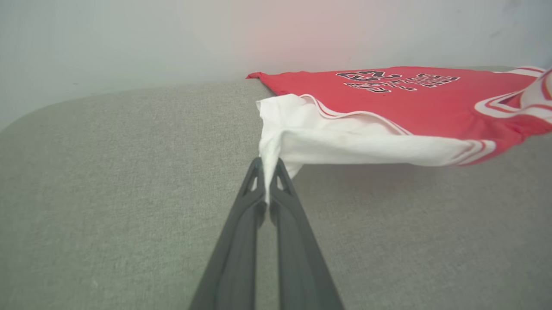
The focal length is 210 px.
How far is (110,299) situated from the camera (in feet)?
0.462

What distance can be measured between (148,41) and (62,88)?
22.1cm

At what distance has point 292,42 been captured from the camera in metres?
0.464

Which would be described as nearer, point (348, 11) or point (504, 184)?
point (504, 184)

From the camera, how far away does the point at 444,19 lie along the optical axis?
502mm

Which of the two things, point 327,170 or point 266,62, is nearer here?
point 327,170

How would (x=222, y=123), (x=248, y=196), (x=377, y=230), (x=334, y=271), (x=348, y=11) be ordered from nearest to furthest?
(x=248, y=196) → (x=334, y=271) → (x=377, y=230) → (x=222, y=123) → (x=348, y=11)

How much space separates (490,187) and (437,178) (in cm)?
6.2

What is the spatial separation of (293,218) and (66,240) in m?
0.210

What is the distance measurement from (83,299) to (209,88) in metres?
0.282

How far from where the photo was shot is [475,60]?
0.627m

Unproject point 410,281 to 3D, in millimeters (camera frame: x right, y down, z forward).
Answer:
(106, 105, 158)

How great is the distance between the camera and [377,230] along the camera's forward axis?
18.2cm

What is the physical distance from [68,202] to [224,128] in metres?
0.167

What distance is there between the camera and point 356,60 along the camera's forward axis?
53.5cm

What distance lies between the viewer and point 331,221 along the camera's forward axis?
0.606 feet

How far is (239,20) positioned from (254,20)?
31 millimetres

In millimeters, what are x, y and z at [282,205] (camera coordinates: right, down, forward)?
(3, 20, 74)

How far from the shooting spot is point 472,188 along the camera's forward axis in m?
0.215

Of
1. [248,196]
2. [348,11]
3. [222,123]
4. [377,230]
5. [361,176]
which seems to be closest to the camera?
[248,196]

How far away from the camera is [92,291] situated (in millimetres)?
143

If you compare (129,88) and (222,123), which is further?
(129,88)

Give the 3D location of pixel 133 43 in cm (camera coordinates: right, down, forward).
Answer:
(-27.1, -20.2, 39.3)
